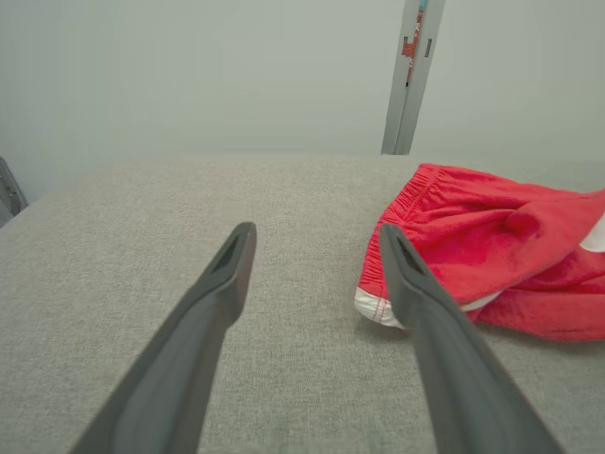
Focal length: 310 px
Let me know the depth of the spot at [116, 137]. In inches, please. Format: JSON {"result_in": 28.3}
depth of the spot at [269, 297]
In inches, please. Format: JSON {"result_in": 8.8}
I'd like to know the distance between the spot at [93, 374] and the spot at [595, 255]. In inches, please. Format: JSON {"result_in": 13.4}
